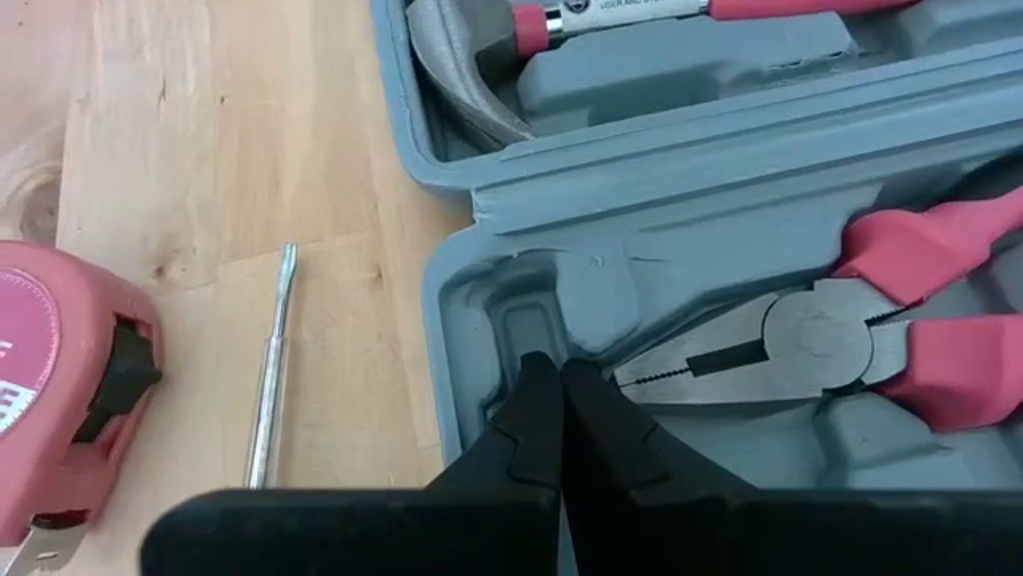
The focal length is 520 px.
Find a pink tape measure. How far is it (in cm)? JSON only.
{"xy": [63, 394], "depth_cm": 10.3}
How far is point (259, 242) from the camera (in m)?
0.14
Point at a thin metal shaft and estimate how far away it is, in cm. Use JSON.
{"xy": [272, 384], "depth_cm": 12.0}
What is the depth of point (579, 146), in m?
0.11
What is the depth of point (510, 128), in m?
0.12
